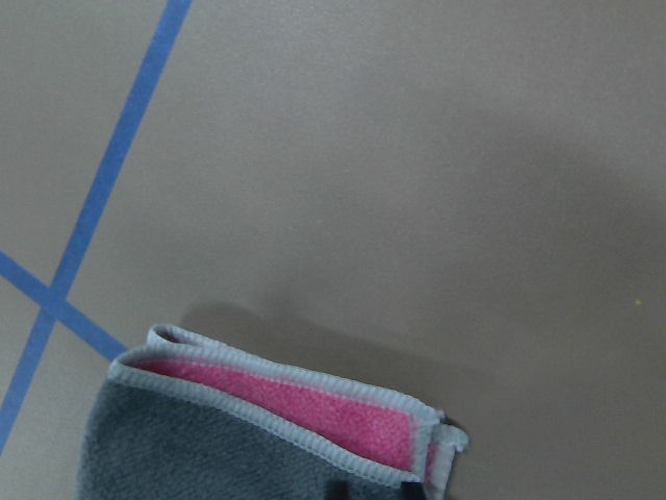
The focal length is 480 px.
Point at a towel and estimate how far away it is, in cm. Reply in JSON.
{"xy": [198, 417], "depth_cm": 16.4}
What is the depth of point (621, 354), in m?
0.145
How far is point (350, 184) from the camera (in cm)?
16.8
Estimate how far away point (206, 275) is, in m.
0.187
